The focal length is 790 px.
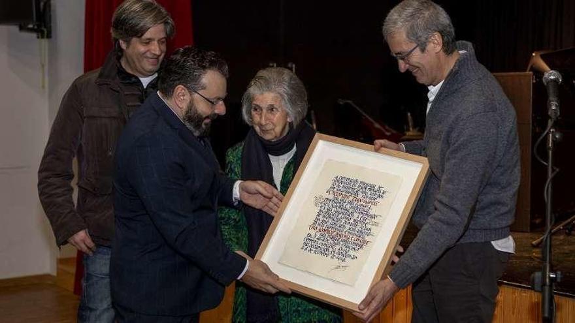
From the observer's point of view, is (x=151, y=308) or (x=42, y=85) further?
(x=42, y=85)

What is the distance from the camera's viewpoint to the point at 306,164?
2.79 m

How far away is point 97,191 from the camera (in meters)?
2.99

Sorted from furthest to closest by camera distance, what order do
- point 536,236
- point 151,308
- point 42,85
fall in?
point 42,85, point 536,236, point 151,308

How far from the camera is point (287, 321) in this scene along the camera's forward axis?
9.27ft

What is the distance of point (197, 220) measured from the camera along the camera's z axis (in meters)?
2.42

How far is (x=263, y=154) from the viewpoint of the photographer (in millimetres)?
2910

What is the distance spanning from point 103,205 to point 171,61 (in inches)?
31.9

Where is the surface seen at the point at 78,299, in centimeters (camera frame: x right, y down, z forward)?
(-146, 97, 550)

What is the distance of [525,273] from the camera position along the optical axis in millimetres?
3725

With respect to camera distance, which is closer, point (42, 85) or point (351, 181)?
point (351, 181)

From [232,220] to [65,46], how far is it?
328 cm

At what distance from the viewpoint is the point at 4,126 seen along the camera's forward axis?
561 cm

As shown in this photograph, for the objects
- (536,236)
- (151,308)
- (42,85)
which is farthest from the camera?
(42,85)

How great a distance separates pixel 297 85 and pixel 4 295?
11.6 feet

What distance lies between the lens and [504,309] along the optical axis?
138 inches

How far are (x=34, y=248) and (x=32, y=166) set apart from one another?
61cm

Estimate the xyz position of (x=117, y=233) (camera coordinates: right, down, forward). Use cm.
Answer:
(-53, 23, 245)

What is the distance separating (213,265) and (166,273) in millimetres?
146

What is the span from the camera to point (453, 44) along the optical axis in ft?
8.10

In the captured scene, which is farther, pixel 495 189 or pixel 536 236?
pixel 536 236

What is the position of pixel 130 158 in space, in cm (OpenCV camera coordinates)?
(-46, -1, 232)

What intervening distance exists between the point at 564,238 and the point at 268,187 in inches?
103
